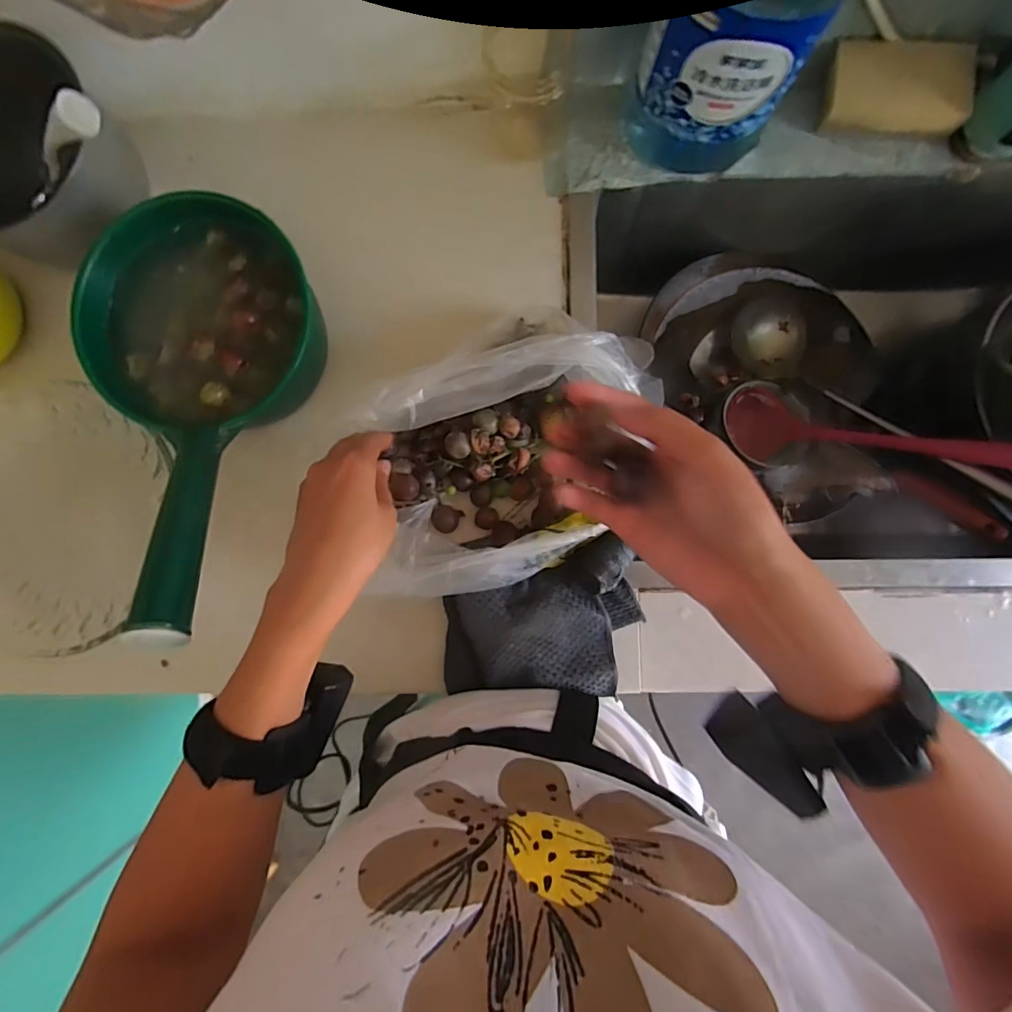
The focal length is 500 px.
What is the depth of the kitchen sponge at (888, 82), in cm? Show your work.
Endpoints: (828, 81), (975, 89)
Actual size ≈ 12.7 cm
Apparent size = √((975 - 828)² + (89 - 81)²) = 147 px
Depth = focal length × actual size / apparent size = 500 × 12.7 / 147 = 43.2 cm
